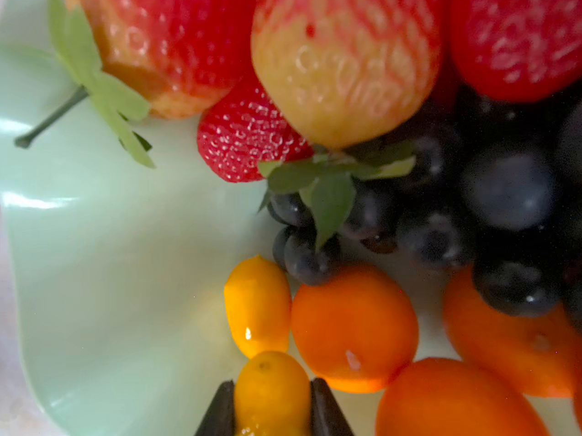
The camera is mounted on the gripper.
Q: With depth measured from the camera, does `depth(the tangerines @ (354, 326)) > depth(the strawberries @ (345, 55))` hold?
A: Yes
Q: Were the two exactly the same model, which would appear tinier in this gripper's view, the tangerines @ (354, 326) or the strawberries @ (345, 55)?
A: The tangerines
